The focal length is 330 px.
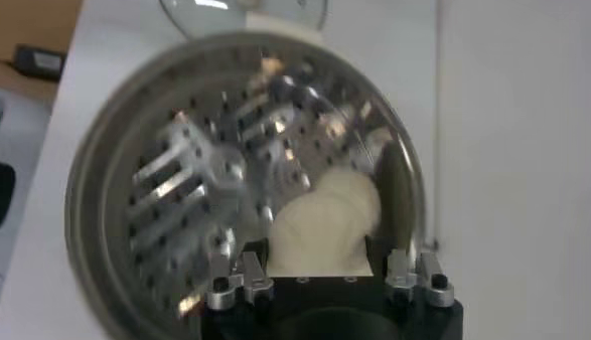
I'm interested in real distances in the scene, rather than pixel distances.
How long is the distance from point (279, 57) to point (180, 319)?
26.5 cm

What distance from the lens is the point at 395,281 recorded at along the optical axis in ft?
0.508

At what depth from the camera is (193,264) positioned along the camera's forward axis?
31.7cm

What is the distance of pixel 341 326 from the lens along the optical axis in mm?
128

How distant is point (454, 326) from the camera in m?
0.137

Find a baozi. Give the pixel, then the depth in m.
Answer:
[321,230], 0.232 m

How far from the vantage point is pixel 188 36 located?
0.524 metres

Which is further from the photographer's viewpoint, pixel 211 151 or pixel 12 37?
pixel 12 37

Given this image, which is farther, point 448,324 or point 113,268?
point 113,268

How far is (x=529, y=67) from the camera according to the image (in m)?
0.462

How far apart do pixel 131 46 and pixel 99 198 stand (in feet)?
1.014

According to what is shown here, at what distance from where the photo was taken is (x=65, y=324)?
1.326 feet

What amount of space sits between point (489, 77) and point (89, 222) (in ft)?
1.888

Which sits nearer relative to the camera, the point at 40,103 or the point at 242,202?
the point at 242,202

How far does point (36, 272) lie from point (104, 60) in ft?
0.974

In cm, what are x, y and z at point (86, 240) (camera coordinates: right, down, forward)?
(-15.5, 5.2, 24.7)

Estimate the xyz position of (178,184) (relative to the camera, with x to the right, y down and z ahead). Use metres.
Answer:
(-0.114, 0.014, 0.328)

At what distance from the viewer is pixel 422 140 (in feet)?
1.939
